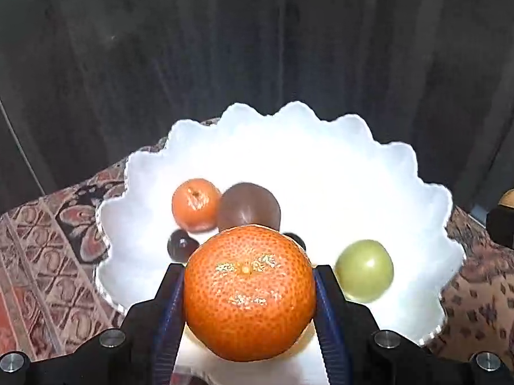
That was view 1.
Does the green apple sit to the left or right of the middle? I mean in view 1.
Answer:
right
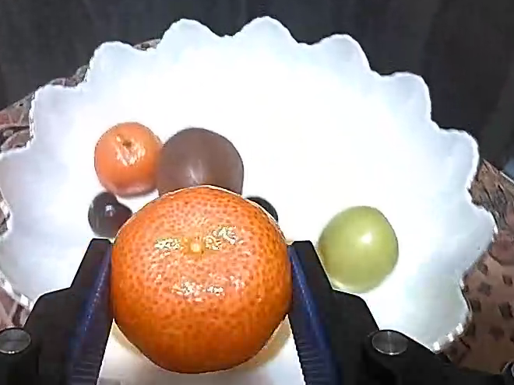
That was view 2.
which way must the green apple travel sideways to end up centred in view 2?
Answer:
left
